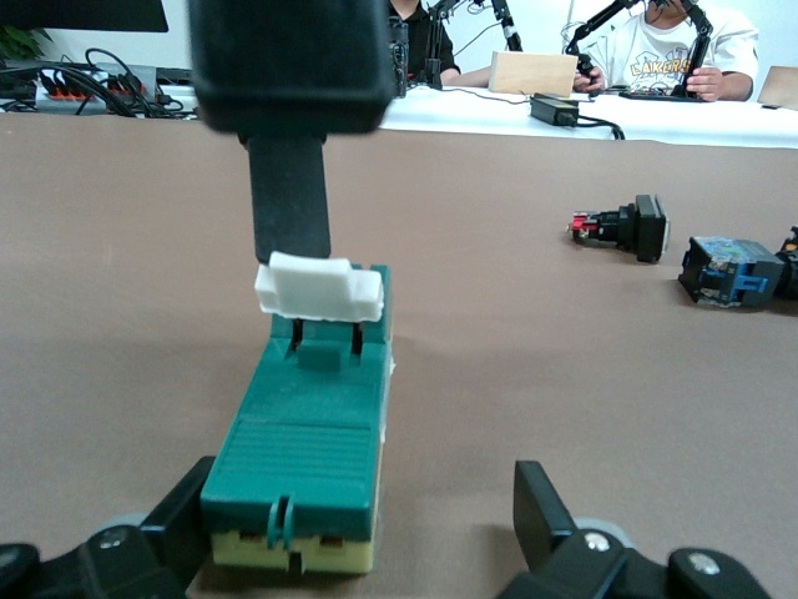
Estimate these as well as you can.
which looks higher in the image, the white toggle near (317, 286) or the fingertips In the image, the white toggle near (317, 286) appears higher than the fingertips.
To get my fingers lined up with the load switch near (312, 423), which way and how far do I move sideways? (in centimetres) 1.6 cm to the left, roughly.
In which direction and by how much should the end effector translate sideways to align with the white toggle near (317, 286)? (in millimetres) From here, 15 mm to the left.
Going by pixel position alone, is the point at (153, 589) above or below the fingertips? The point at (153, 589) appears below the fingertips in the picture.
